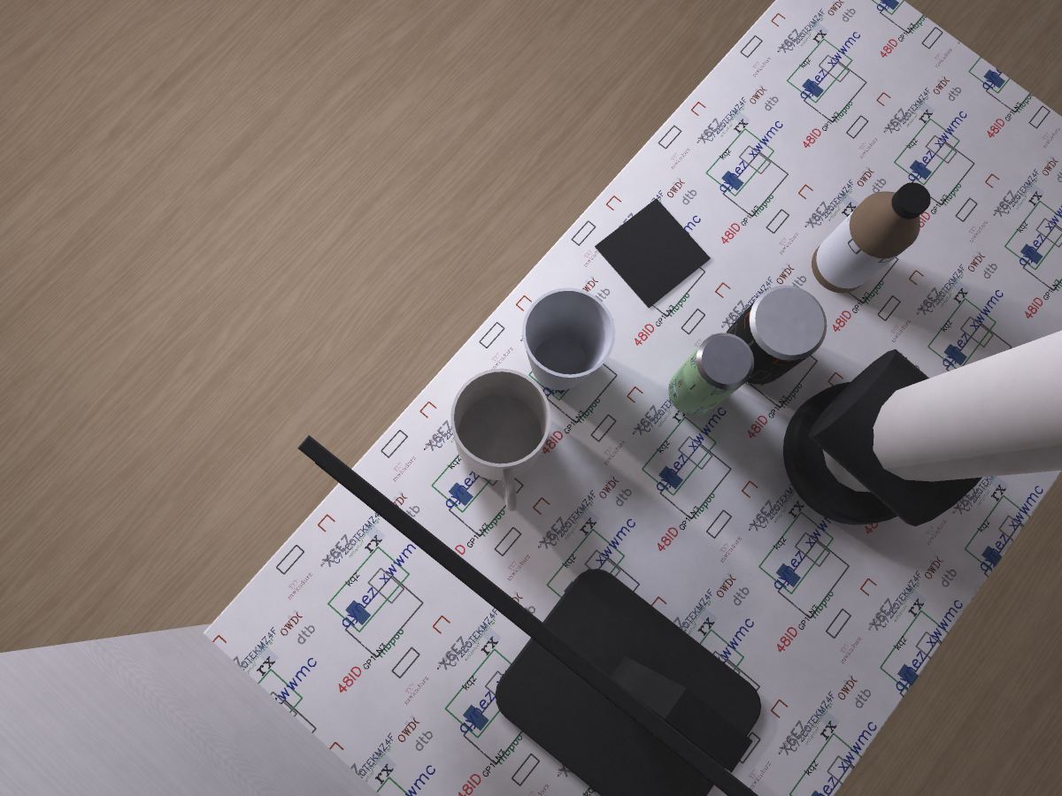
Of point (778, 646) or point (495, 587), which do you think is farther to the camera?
point (778, 646)

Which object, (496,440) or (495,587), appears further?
(496,440)

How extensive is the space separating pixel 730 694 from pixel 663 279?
429mm

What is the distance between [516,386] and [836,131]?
0.482 m

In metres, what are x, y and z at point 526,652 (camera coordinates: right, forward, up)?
(-0.005, 0.848, -0.246)

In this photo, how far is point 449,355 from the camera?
1.787m

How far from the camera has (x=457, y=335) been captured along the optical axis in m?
1.796

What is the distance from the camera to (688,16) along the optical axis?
1.977 metres

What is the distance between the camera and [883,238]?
0.824m

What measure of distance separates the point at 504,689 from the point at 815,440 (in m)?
0.376

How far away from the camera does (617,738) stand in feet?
2.741

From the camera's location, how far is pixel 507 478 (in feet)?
2.631

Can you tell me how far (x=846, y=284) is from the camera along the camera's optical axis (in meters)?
0.925

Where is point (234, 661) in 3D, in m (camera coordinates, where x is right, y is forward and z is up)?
(-0.285, 0.843, -0.253)

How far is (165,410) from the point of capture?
5.697ft

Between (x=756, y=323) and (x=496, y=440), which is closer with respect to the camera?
(x=756, y=323)

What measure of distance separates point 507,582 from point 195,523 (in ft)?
3.396

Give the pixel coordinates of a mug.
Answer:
(500, 426)

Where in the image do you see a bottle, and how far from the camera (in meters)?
[870,238], 0.831 meters
